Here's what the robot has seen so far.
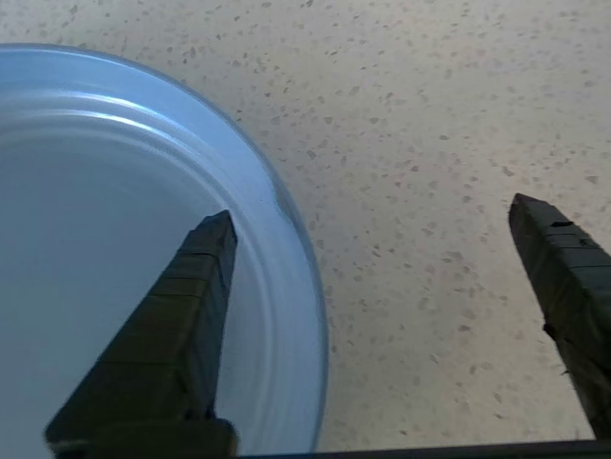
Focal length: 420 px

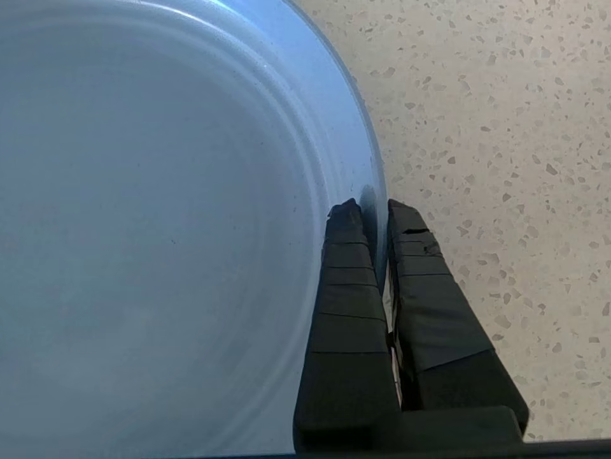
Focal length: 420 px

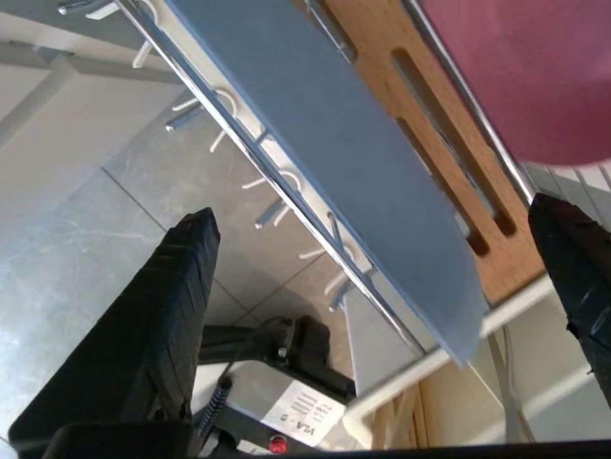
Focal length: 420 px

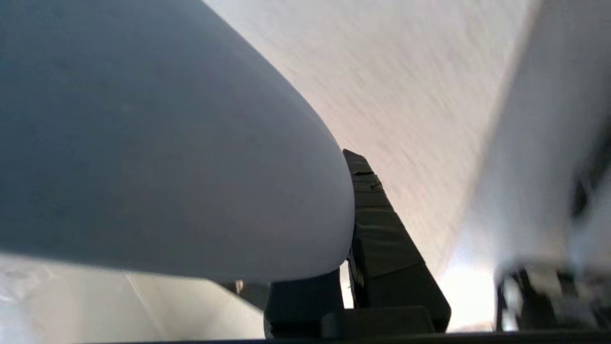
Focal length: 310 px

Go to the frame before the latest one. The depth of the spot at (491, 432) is 0.238m.
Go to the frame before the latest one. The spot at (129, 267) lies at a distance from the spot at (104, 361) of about 0.848m.
